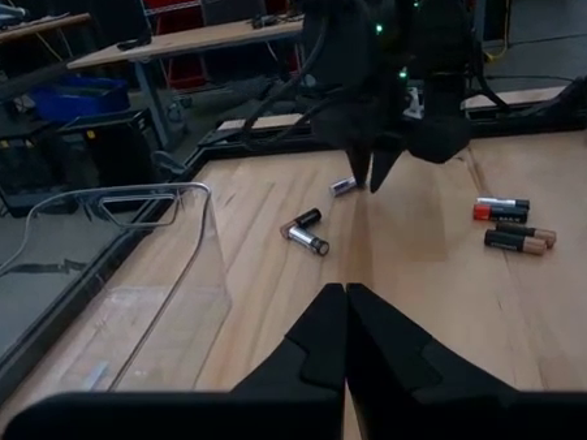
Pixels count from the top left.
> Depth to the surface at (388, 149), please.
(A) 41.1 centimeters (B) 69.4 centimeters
(A) 41.1 centimeters
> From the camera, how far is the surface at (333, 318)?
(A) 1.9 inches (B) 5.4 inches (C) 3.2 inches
(C) 3.2 inches
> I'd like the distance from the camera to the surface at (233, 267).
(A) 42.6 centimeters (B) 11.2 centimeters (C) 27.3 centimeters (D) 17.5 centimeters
(A) 42.6 centimeters
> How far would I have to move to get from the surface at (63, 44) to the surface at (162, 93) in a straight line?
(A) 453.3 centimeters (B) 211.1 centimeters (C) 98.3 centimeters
(C) 98.3 centimeters
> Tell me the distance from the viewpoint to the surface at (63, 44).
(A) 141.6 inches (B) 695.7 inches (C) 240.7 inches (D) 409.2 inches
(A) 141.6 inches
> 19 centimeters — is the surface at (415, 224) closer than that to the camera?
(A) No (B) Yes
(A) No
